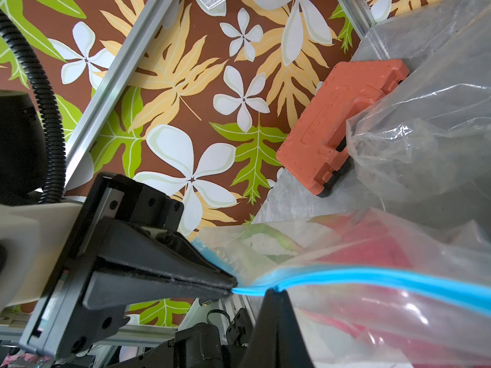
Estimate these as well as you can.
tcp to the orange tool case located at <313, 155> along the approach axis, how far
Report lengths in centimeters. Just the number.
33.8
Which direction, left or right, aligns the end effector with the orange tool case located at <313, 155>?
right
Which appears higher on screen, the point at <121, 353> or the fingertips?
the fingertips
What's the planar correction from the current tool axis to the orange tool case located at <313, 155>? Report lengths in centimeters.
7.6 right, 5.1 down
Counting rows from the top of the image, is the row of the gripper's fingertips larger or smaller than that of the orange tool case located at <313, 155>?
larger
